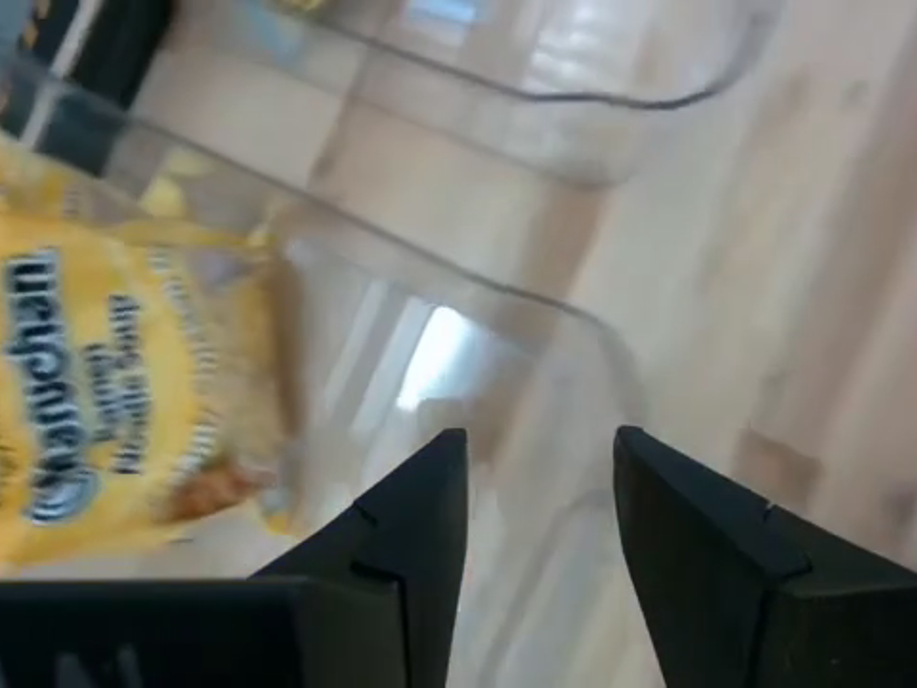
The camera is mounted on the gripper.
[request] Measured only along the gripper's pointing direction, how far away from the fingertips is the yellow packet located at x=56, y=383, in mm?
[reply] 84 millimeters
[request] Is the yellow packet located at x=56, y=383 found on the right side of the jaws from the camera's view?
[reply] no
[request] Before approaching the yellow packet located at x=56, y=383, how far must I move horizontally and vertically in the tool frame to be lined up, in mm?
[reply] left 146 millimeters; down 21 millimeters
